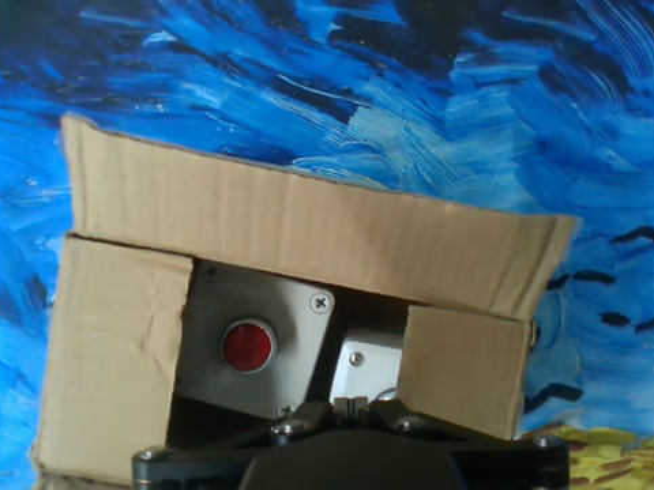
Which is the far one, pixel (504, 33) or the red round button near (250, 346)?
Pixel (504, 33).
Is pixel (179, 294) more distant from the camera than 7 in?
Yes.
What's the depth of pixel (112, 40) in this frame?
Approx. 16.1 in.
Check whether the distance from the camera to pixel (638, 74) exceeds 7 in.
Yes.
